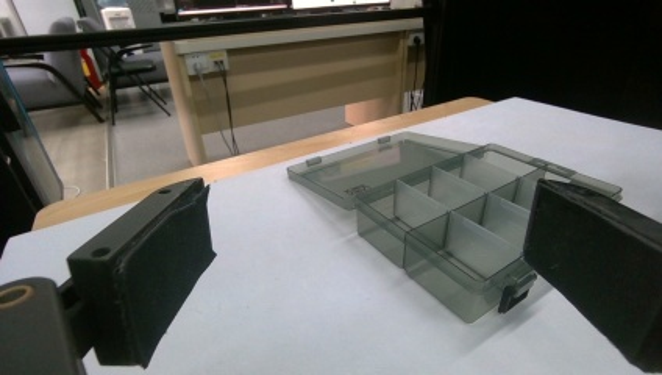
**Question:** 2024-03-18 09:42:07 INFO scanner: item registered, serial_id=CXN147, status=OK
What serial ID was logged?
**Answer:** The logged serial ID is CXN147.

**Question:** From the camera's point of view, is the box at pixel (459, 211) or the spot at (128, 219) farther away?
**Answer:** The box at pixel (459, 211).

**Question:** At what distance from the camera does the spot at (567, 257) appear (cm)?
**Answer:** Approx. 7.9 cm.

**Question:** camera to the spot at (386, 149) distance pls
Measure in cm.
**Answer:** Approx. 49.6 cm.

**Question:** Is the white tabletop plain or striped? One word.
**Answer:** Plain

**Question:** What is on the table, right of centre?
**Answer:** An open, see-through compartment box

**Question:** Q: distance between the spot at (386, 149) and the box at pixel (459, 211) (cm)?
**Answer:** Approx. 23.1 cm.

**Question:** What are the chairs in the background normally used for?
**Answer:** They are normally used for sitting on.

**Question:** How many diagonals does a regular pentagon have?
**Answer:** A regular pentagon has five diagonals.

